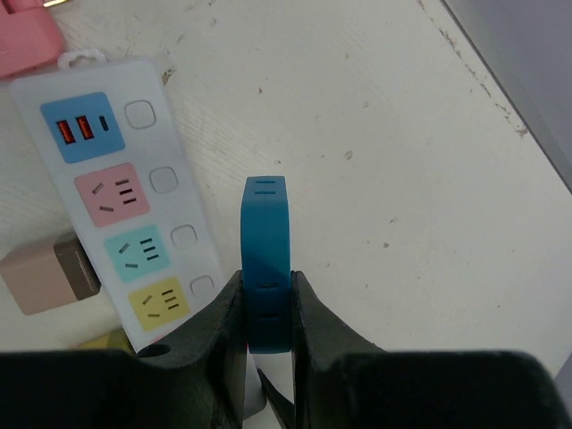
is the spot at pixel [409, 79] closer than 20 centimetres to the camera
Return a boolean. False
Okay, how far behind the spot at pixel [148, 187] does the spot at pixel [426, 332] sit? 20.5 centimetres.
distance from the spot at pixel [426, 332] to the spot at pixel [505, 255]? 14.9 centimetres.
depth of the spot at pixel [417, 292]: 40.2 centimetres.
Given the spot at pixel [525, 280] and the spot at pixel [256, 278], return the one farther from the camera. The spot at pixel [525, 280].
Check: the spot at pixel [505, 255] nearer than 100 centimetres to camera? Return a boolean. True
